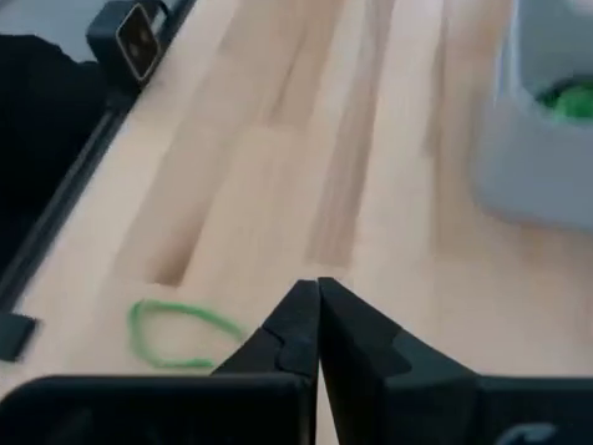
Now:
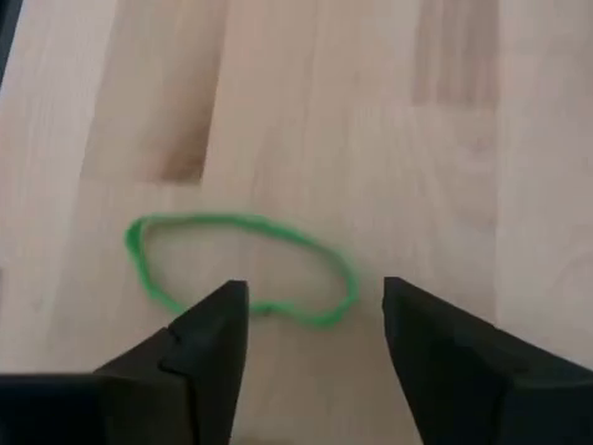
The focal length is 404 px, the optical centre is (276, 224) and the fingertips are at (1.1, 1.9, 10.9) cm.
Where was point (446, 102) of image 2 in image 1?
[323, 261]
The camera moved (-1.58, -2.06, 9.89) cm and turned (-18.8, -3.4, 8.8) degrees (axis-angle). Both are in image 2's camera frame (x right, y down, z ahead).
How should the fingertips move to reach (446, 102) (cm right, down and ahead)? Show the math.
Match in image 1: (323, 261)
Lens distortion: small
With the camera's turn undone = (323, 261) rotated by (18.8, 3.4, -8.8) degrees = (344, 117)
Disparity in x = 344 - 446 = -102 px
Pixels from centre = 344 - 276 = 68 px
Depth = (focal length × move right - pixels from centre × move ahead) / disparity = (404 × (-1.58) - 68 × 9.89) / (-102) = (-638.32 - 672.52) / (-102) = -1310.84 / (-102) = 12.9 cm
Right of the camera = (x - centre x) × depth / focal length = (446 - 276) × 12.9 / 404 = 5.4 cm
Down from the camera = (y - centre y) × depth / focal length = (102 - 224) × 12.9 / 404 = -3.9 cm
From the fingertips = (right, down, depth) - fingertips = (5.4, -3.9, 12.9) - (1.1, 1.9, 10.9) = (4.3, -5.8, 2.0) cm
Between the fingers? no
